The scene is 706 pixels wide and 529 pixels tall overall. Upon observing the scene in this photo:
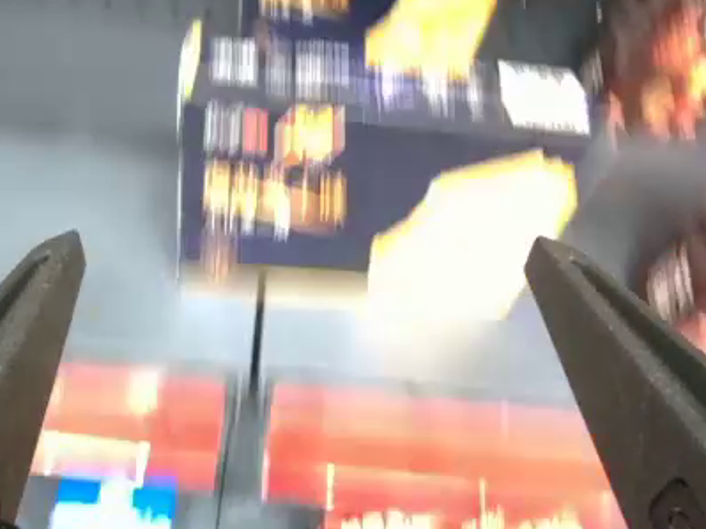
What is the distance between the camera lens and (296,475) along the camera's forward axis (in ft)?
0.81

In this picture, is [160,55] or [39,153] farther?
[160,55]

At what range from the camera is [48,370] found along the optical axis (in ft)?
0.32

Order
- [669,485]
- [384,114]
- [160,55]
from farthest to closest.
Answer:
[160,55]
[384,114]
[669,485]

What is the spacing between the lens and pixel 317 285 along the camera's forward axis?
0.28 metres

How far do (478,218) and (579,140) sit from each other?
48 millimetres

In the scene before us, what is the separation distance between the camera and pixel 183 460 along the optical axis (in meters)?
0.24

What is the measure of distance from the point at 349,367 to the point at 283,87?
0.409ft

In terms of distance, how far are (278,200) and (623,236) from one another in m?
0.23

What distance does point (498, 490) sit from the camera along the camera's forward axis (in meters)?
0.27

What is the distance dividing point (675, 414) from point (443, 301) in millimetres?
207

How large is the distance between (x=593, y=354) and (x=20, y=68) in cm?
37.8

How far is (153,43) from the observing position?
15.62 inches

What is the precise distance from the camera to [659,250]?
361 millimetres

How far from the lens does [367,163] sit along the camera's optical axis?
0.23m

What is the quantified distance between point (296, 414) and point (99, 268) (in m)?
0.12

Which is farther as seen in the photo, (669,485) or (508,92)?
(508,92)

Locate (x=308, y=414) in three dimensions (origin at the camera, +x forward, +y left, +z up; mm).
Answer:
(253, 20, -66)

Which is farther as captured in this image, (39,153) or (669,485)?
(39,153)

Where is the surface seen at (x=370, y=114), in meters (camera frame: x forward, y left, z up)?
(0.223, -0.006, 0.057)

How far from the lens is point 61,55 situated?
14.34 inches

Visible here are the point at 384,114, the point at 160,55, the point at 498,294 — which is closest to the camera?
the point at 384,114

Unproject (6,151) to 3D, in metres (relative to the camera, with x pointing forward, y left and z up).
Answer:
(0.296, 0.191, 0.063)
